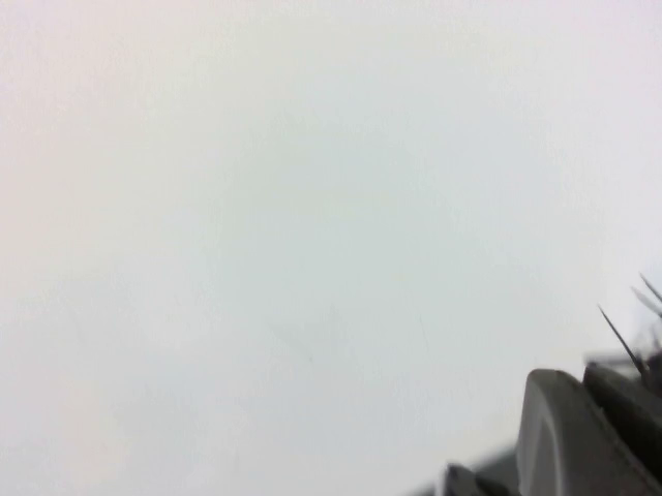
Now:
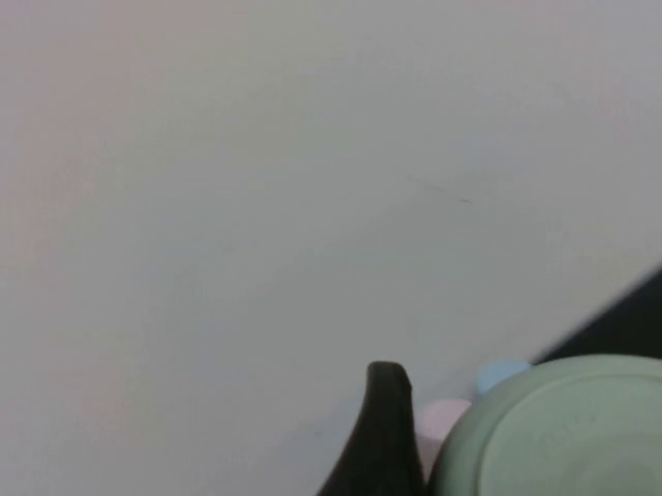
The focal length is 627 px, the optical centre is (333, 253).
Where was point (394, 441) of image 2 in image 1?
on the gripper
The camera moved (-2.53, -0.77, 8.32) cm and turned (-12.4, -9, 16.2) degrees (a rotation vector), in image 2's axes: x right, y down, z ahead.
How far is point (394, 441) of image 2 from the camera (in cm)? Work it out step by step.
Match in image 1: it moves with the camera, so can't triangulate
Depth by eye ≈ 8.7 cm
